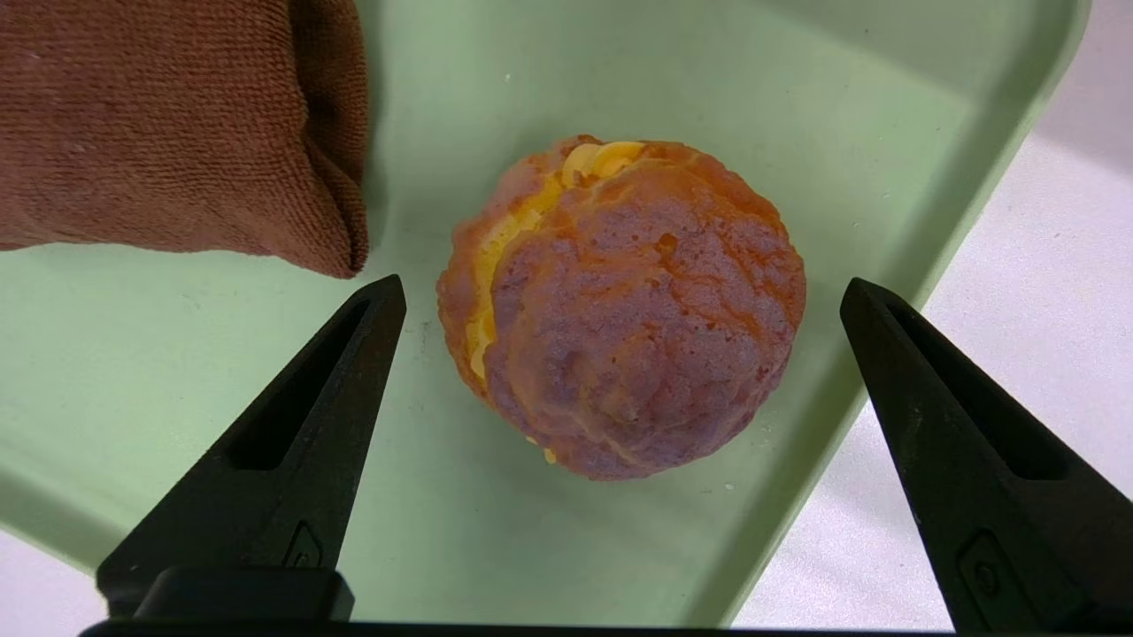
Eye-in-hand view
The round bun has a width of 0.068 metres.
